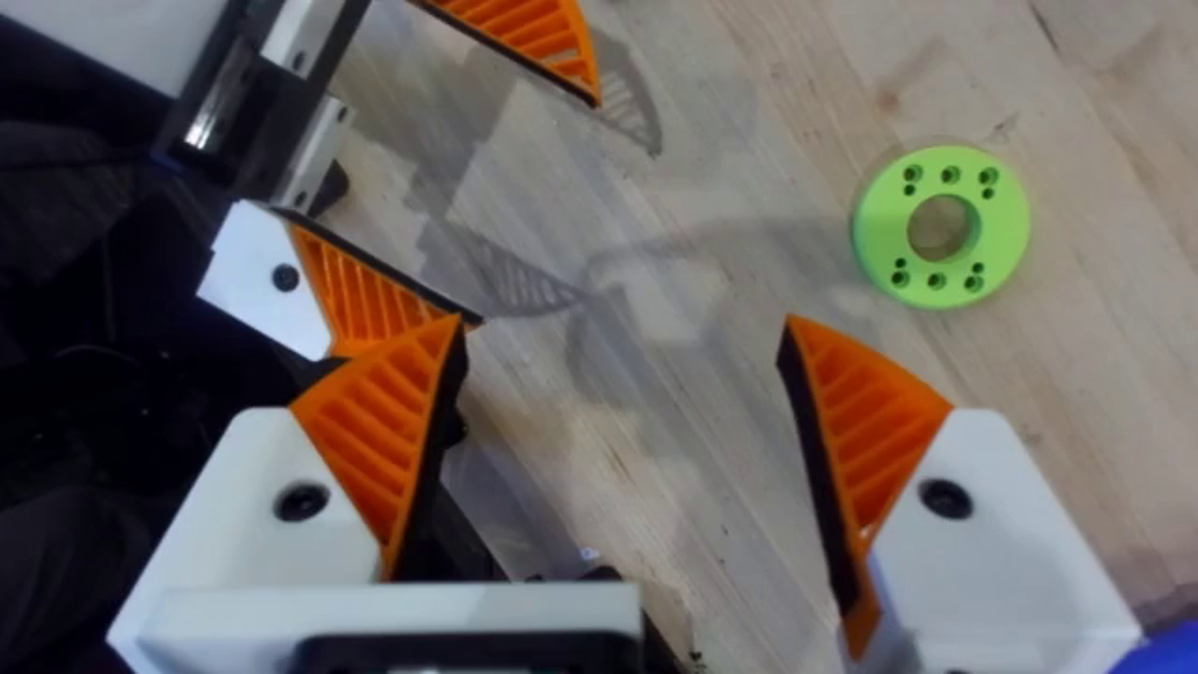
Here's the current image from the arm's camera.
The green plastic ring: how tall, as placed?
2.1 cm
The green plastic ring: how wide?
9.2 cm
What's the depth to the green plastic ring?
37.0 cm
